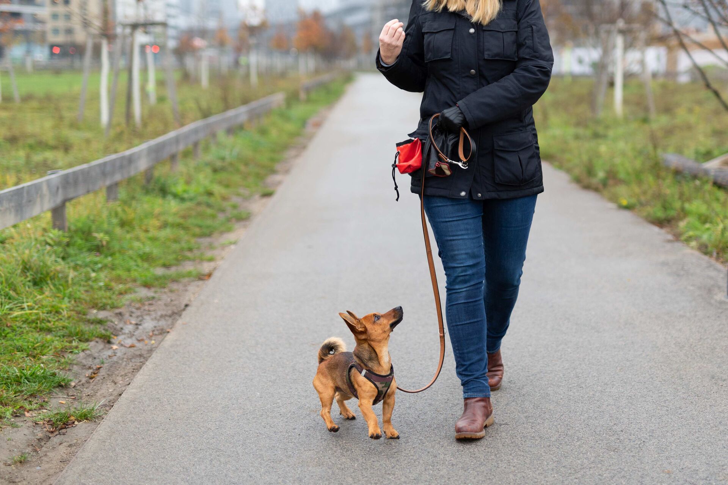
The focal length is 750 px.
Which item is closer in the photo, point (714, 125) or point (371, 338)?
point (371, 338)

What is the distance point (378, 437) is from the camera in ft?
10.7

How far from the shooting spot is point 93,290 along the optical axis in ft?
18.3

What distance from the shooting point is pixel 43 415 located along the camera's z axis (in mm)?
3701

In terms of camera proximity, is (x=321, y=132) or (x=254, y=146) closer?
(x=254, y=146)

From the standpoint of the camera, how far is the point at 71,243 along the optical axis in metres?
6.36

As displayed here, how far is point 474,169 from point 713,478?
5.17ft

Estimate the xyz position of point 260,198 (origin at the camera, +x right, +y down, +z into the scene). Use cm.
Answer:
(-138, -58, 1002)

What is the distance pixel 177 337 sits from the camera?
484 centimetres

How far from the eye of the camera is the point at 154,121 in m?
15.5

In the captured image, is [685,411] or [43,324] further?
[43,324]

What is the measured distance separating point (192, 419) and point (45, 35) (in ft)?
159

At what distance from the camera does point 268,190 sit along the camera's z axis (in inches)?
410

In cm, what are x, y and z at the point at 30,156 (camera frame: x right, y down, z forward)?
(-438, -113, 989)

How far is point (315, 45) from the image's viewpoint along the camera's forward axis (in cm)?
5553

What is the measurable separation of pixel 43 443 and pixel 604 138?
12.1 meters

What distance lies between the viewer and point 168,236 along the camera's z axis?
24.3ft

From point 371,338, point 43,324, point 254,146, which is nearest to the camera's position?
point 371,338

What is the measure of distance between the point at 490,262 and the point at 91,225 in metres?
4.35

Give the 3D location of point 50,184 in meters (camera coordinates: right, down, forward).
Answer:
(-2.52, -0.47, 6.04)

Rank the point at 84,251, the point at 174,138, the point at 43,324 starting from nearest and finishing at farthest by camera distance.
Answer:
1. the point at 43,324
2. the point at 84,251
3. the point at 174,138

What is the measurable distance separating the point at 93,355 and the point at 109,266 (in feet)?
5.76

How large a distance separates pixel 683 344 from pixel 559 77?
40.9 m
